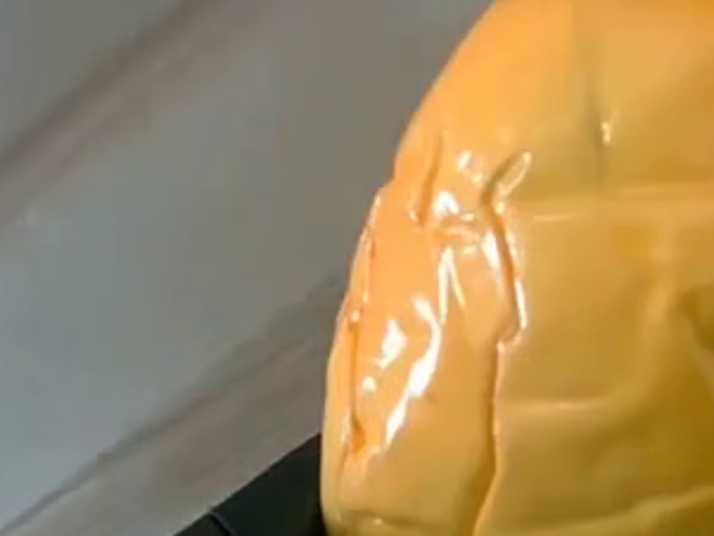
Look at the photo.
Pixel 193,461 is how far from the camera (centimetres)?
I'd say 16.7 cm.
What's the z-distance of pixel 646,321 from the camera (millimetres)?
59 mm.
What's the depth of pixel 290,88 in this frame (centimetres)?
Looks like 15.4 cm.
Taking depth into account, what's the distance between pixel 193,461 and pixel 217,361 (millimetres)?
23 mm or so.
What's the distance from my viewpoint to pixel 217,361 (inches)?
6.4 in, roughly.
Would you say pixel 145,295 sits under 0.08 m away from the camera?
no
